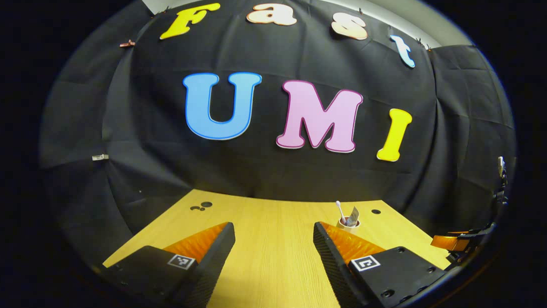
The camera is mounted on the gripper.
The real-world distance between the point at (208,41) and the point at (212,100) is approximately 33.7 cm.
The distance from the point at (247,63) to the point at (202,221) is 72.5 cm.
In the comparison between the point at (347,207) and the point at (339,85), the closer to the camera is the point at (339,85).
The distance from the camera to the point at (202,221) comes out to 52.3 cm.
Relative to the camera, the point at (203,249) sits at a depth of 8.4 cm.
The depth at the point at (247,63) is 54.2 cm.
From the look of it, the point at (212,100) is 59.0 cm from the camera.
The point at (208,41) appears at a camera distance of 49.8 cm.
